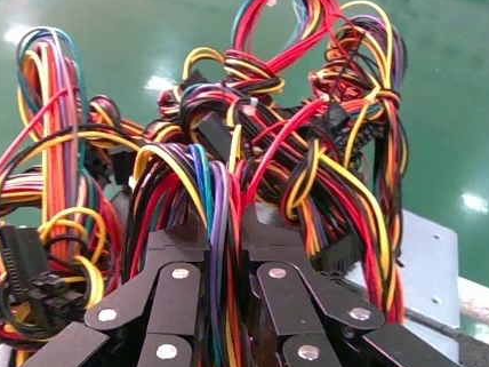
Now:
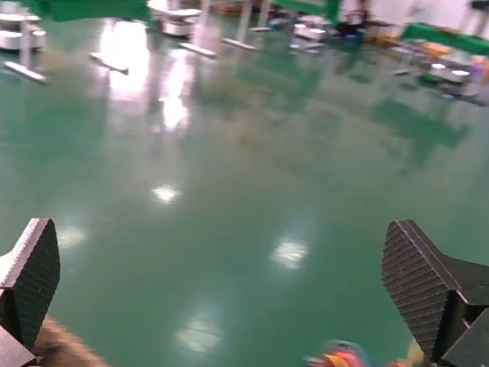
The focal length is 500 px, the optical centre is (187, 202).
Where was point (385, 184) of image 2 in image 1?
out of view
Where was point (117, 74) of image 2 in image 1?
out of view
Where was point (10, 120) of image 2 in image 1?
out of view
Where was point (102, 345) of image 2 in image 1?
out of view
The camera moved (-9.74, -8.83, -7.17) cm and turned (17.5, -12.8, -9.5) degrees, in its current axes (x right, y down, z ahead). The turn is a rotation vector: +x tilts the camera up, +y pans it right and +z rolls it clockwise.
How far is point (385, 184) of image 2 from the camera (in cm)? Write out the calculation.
Same point in image 1: out of view, so can't triangulate
Estimated depth ≈ 287.8 cm
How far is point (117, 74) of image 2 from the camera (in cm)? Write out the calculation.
Same point in image 1: out of view, so can't triangulate
Estimated depth ≈ 387.1 cm
